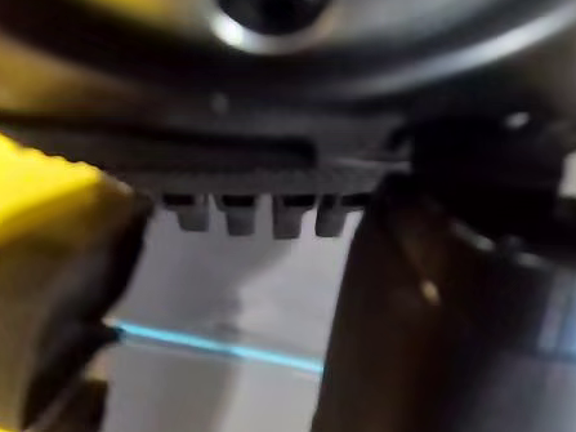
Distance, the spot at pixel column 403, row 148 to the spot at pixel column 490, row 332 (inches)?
1.1 inches or so.
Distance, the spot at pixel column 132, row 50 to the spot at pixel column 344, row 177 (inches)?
1.6 inches or so.
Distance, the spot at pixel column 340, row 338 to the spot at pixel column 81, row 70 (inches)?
2.0 inches or so.
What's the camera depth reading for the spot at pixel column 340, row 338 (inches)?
2.4 inches or so.
